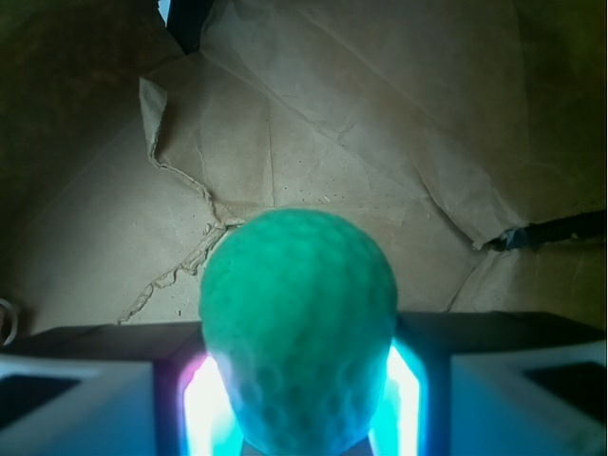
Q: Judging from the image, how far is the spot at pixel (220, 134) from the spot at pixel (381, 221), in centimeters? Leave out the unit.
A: 8
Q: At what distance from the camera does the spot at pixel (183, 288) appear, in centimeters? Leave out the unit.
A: 13
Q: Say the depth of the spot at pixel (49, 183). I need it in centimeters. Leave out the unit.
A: 14
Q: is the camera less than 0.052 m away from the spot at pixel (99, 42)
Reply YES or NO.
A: NO
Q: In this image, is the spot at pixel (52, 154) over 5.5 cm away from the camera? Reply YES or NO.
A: YES
